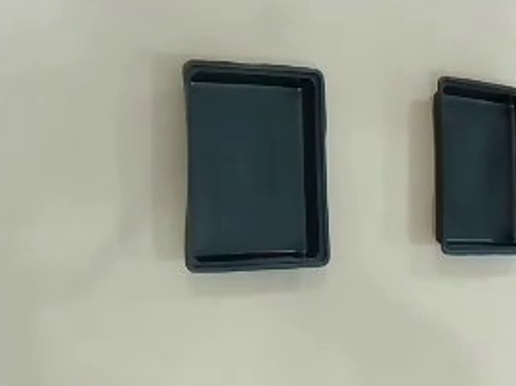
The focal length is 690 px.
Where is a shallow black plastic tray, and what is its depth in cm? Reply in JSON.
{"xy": [257, 117], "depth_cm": 65.3}
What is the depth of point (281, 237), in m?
0.67
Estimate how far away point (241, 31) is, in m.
0.65
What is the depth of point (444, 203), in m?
0.72
